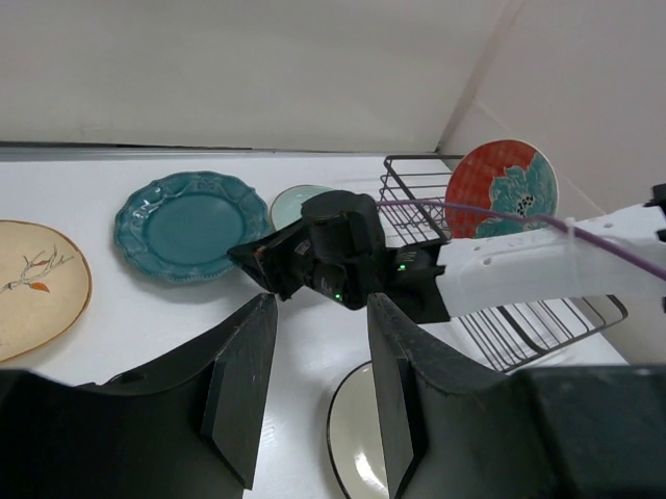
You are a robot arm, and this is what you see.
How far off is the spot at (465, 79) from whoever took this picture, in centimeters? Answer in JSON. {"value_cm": 94}
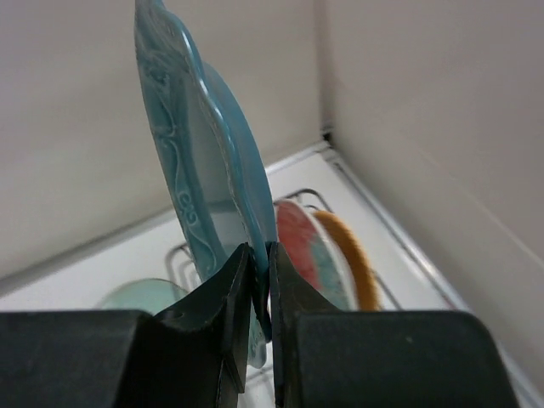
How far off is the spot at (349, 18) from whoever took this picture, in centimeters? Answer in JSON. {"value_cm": 50}
